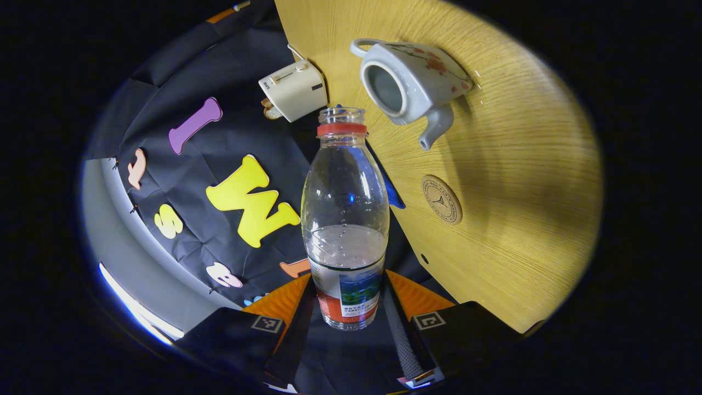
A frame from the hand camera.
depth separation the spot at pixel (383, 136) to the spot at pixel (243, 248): 34.5 centimetres
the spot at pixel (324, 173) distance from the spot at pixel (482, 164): 15.0 centimetres
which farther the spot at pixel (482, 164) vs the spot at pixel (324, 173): the spot at pixel (482, 164)
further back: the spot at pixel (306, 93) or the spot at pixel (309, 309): the spot at pixel (306, 93)
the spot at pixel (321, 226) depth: 9.6 centimetres
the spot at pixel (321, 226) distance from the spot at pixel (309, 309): 7.0 centimetres
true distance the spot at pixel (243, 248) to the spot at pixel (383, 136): 76.6 centimetres
